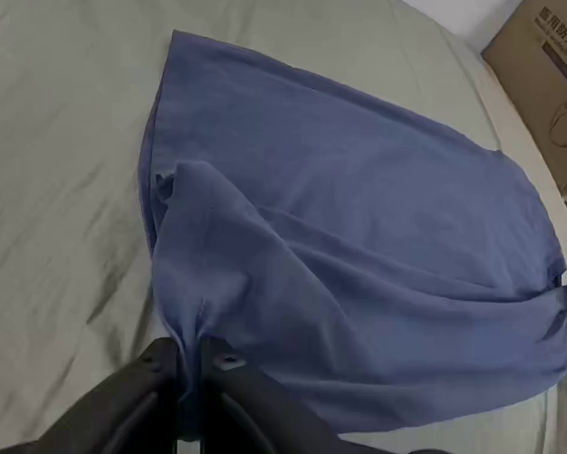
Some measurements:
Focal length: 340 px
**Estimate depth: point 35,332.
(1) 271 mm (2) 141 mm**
(2) 141 mm

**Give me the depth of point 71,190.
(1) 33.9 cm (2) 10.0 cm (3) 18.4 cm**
(3) 18.4 cm

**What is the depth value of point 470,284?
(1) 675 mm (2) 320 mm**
(2) 320 mm

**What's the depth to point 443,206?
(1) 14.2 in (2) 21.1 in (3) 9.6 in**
(1) 14.2 in

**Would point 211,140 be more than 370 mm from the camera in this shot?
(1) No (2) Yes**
(1) No

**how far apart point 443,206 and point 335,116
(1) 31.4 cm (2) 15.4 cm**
(2) 15.4 cm

